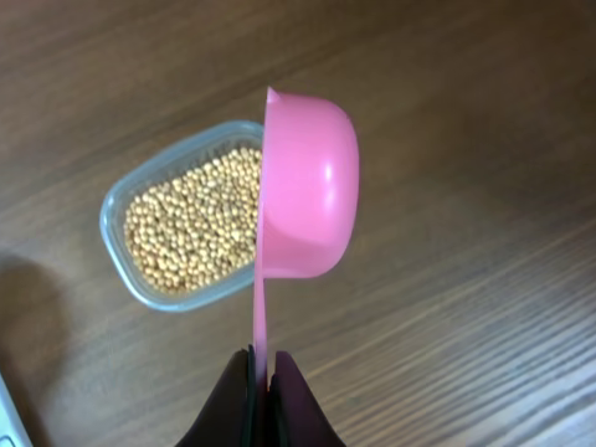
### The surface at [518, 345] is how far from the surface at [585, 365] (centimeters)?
Somewhere around 6.1 centimeters.

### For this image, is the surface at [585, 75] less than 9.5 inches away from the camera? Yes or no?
No.

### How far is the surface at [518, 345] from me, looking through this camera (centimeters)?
Depth: 38.2 centimeters.

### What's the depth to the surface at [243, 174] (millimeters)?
About 342 millimeters.

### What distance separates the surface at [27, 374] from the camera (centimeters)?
Estimated at 35.2 centimeters.

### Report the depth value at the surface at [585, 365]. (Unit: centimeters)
Approximately 38.3 centimeters.

